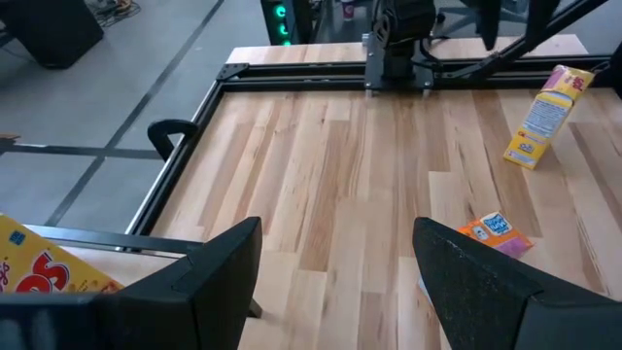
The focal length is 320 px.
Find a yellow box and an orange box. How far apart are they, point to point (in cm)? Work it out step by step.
Yellow box: pixel (549, 117), depth ≈ 38.9 cm
Orange box: pixel (496, 233), depth ≈ 27.5 cm
Offset across the image ≈ 18.4 cm
Depth offset = 38.9 − 27.5 = 11.4 cm
Total distance = √(offset across the image² + depth offset²) = √(18.4² + 11.4²) = 21.6 cm
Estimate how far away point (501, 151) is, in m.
0.49
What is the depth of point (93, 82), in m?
2.63
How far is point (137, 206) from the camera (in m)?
1.66
